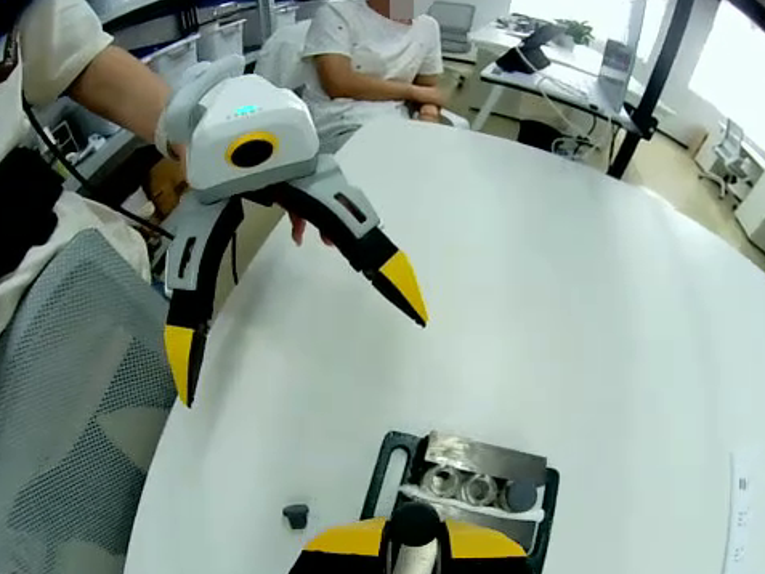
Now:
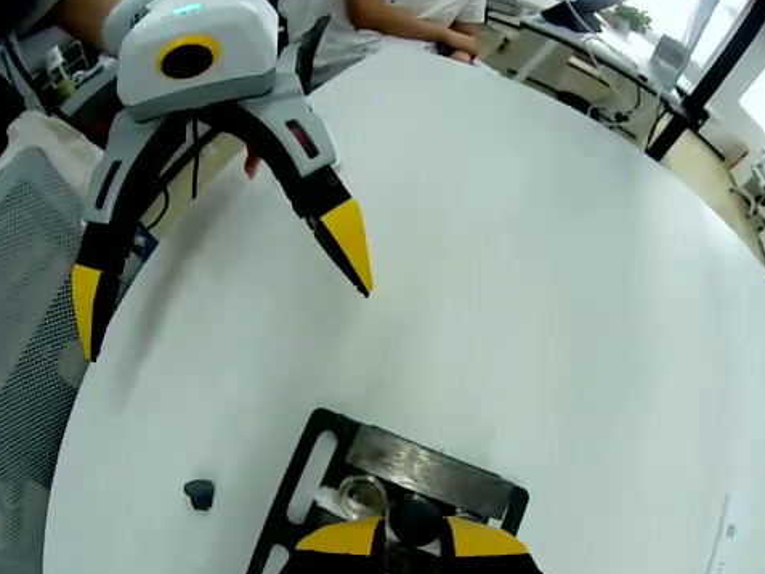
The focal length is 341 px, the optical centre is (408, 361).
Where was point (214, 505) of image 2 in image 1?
[308, 523]
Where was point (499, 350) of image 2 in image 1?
[518, 367]
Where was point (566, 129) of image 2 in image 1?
[539, 169]
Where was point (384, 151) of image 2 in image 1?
[397, 218]
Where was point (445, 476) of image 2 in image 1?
[499, 460]
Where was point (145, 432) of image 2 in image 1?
[234, 471]
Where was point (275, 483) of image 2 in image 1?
[362, 494]
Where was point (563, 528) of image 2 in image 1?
[594, 497]
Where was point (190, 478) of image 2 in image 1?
[285, 504]
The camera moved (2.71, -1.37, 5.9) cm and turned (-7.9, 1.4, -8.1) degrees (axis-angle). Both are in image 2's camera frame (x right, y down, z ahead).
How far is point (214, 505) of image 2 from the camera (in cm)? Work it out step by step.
Same point in image 1: (308, 523)
Lens distortion: too large to triangulate
Depth by eye ~ 16.7 cm
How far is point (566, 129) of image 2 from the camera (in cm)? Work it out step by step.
Same point in image 1: (539, 169)
Lens distortion: too large to triangulate
Depth by eye ~ 33.2 cm
